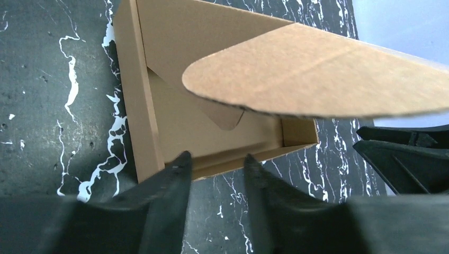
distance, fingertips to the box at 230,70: 96 millimetres
